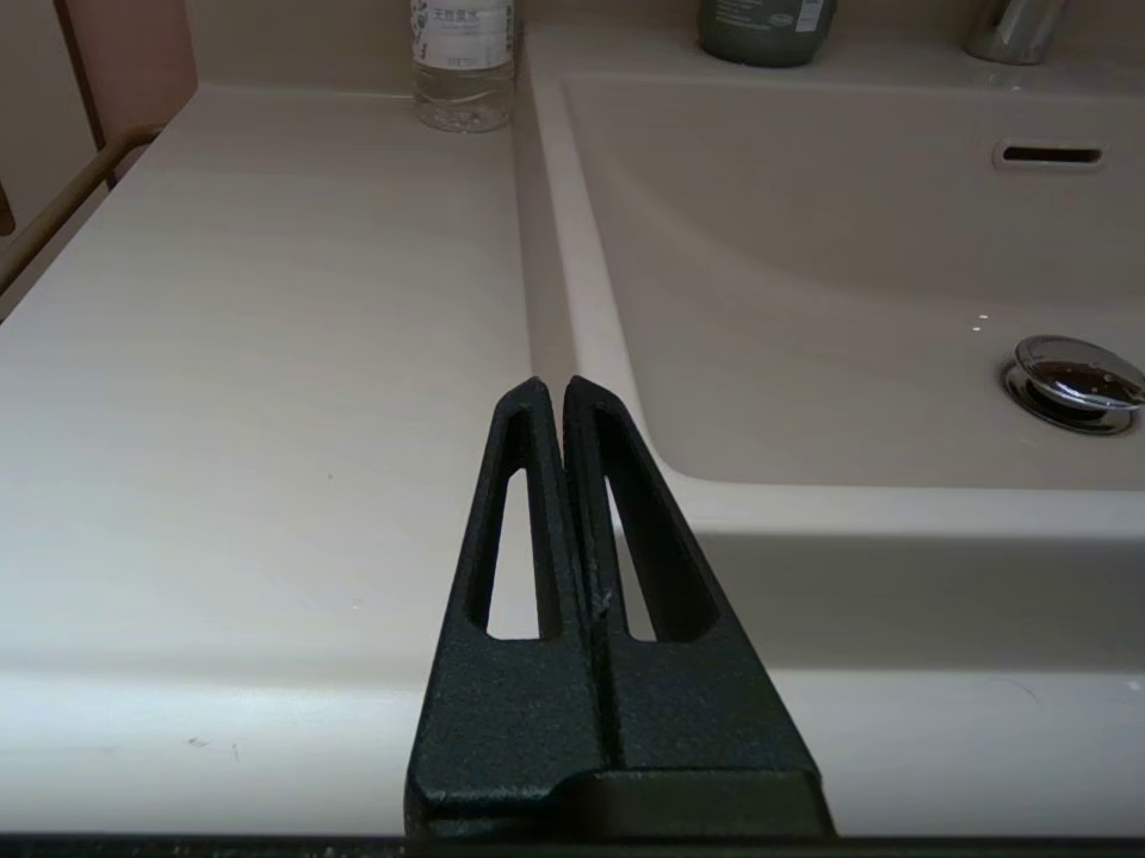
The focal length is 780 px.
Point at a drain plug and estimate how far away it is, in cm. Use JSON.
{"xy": [1072, 383], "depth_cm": 41.1}
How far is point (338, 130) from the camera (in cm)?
49.5
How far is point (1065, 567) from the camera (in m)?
0.177
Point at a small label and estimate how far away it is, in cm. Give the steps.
Location: (446, 37)
Endpoints: (413, 35), (513, 35)
Size in pixels = 513 - 413 = 100 px
True size ~ 6.2 cm
Depth = focal length * true size / size in pixels = 780 * 6.2 / 100 = 48.4 cm
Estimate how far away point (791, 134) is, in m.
0.446
